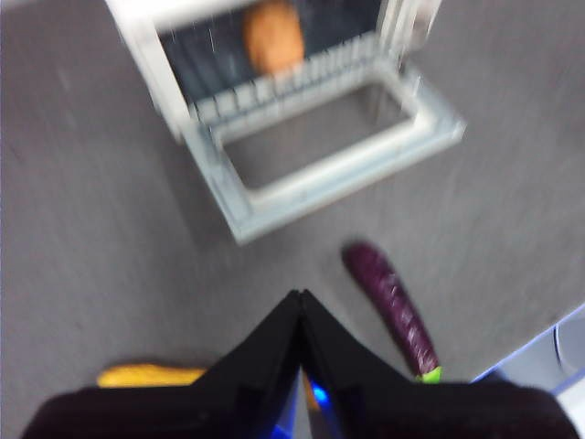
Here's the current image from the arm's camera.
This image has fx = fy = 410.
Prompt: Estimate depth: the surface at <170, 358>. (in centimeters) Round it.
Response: About 45 centimeters.

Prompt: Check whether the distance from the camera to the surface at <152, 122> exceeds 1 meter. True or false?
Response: false

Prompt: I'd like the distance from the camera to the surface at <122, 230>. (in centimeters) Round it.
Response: I'd estimate 50 centimeters.

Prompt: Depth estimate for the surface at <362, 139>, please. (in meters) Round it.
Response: It's 0.55 meters away.

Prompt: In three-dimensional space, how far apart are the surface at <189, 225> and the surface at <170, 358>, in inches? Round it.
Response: Close to 6 inches.

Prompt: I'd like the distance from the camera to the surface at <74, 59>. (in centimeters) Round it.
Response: Roughly 60 centimeters from the viewpoint.

